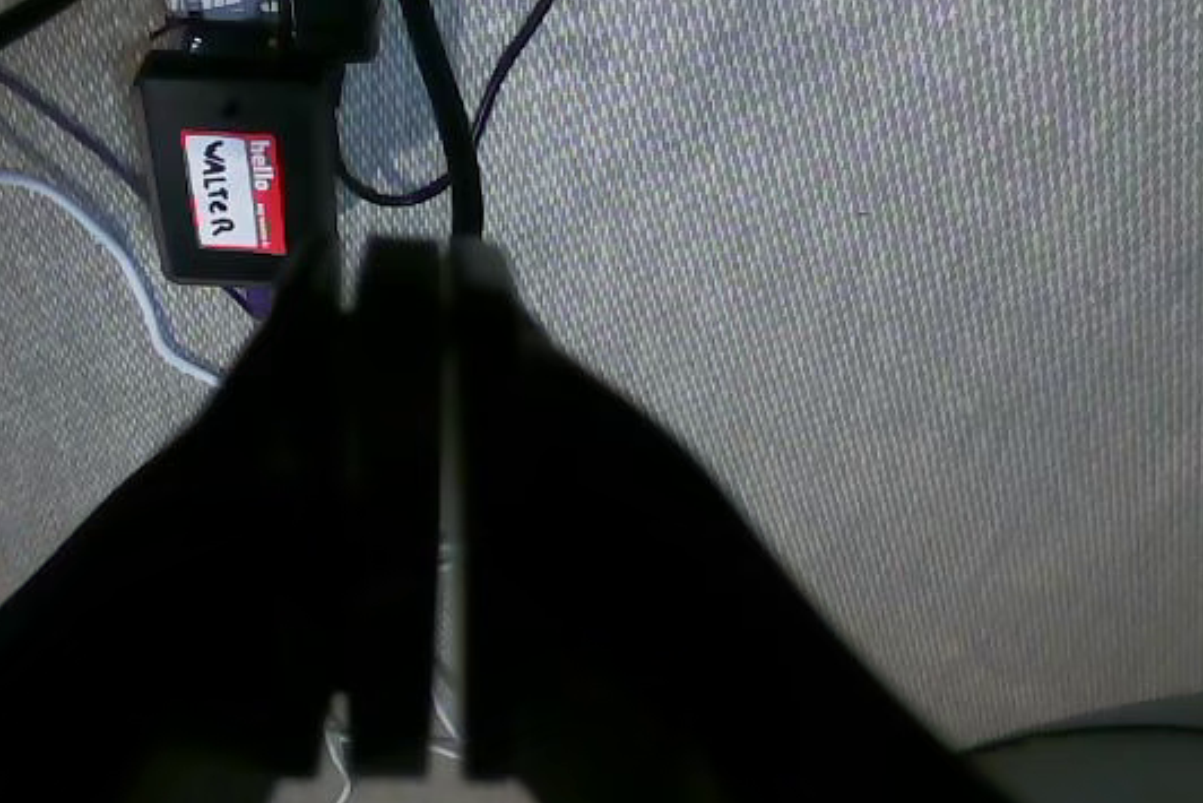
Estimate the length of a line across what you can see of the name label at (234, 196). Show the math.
Actual size ≈ 6.8 cm
Endpoints: (233, 131), (236, 251)
Size in the image = √((236 - 233)² + (251 - 131)²) = 120 px
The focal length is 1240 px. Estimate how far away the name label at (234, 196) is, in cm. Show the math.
Depth = focal length · actual size / size in the image = 1240 · 6.8 / 120 = 70.3 cm
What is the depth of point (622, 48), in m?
0.67
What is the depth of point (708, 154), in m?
0.71
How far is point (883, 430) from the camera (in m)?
0.85
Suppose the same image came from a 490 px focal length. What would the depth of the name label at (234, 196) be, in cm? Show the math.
Depth = focal length · actual size / size in the image = 490 · 6.8 / 120 = 27.8 cm
